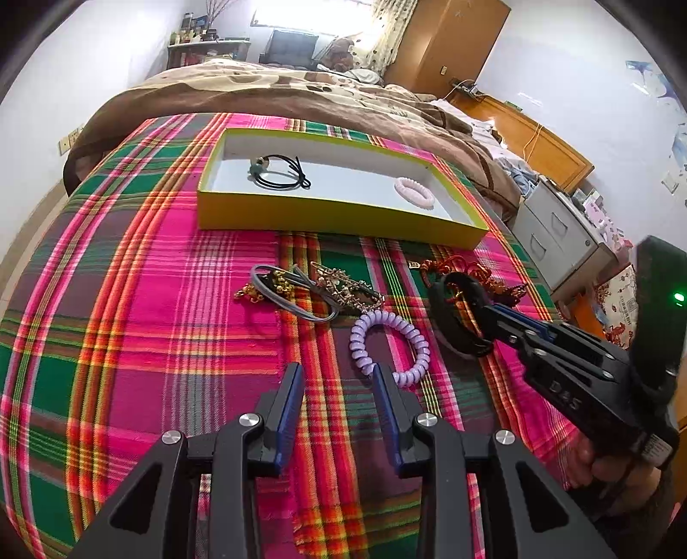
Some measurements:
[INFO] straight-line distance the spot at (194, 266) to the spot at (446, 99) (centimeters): 248
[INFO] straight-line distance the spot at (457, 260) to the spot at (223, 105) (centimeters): 71
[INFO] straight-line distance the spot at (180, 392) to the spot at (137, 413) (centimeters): 3
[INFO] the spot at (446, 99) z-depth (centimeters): 165
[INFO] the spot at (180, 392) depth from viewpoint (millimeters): 110
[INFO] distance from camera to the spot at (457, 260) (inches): 10
